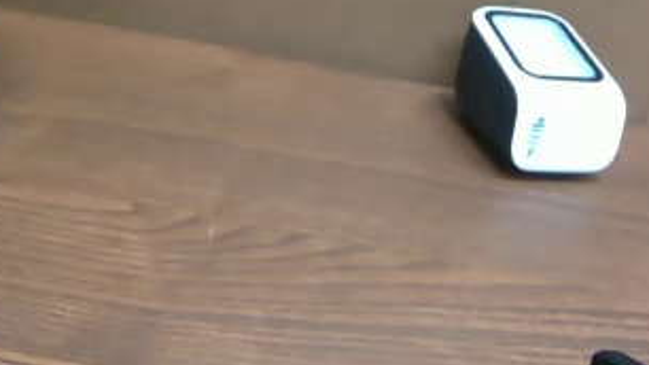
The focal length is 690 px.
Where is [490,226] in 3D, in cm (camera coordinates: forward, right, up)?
(46.0, 10.5, -2.7)

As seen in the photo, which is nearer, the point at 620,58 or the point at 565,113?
the point at 565,113

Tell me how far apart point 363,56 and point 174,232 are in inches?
12.15

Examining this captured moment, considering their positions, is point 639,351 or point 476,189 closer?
point 639,351

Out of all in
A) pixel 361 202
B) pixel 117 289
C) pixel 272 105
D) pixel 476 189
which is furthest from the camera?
pixel 272 105

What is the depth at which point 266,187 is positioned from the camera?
0.44 meters

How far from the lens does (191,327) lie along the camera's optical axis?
13.00 inches

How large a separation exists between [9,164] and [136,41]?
223 millimetres

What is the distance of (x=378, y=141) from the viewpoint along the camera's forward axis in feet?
1.72

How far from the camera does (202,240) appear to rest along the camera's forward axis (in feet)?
1.27

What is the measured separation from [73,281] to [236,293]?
0.08 meters

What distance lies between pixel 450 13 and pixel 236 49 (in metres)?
0.19

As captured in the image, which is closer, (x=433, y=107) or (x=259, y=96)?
(x=259, y=96)

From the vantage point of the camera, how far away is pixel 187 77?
0.55 meters

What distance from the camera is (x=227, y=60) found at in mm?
597

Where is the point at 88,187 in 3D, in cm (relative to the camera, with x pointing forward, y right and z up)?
(40.3, -14.3, -0.3)

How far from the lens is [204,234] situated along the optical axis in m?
0.39

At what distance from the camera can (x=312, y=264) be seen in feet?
1.28

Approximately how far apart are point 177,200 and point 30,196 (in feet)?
0.28

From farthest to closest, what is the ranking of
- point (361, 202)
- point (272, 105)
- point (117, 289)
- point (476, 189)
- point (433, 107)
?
point (433, 107) > point (272, 105) > point (476, 189) > point (361, 202) > point (117, 289)

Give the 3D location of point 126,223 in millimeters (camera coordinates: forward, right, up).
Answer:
(384, -113, -24)

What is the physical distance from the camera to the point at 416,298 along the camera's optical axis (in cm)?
38.5

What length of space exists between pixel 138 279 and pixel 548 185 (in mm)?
310
